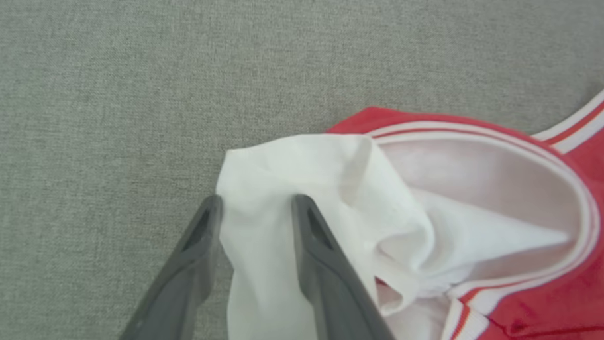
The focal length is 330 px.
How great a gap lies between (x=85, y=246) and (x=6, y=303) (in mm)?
36

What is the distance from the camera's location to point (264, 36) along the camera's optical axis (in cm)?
14.9

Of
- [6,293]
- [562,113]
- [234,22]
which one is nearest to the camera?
[6,293]

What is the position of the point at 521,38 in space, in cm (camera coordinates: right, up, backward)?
(11.3, 6.8, -18.2)

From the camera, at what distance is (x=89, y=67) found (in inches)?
5.09

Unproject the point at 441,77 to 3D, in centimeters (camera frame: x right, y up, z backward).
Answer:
(6.4, 4.3, -16.2)

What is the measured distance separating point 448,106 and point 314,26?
0.236 feet

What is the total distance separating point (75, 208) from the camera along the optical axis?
11.5cm

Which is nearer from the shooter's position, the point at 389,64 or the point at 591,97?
the point at 389,64

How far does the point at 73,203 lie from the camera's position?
0.115 meters

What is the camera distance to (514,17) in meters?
0.186

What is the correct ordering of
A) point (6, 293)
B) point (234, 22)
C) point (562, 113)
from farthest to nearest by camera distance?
1. point (562, 113)
2. point (234, 22)
3. point (6, 293)

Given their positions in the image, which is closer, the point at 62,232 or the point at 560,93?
the point at 62,232

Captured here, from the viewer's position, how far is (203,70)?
0.138m

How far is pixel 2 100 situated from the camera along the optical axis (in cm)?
12.0

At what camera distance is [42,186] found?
4.50 inches

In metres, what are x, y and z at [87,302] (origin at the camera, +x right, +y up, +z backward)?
(-0.079, -0.050, -0.109)

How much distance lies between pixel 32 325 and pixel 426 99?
186mm

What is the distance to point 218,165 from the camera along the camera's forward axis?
0.424 ft

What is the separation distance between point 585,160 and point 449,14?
0.094m

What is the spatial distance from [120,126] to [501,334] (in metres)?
0.168

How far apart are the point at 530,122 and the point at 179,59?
0.165 metres

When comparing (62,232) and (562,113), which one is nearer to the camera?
(62,232)
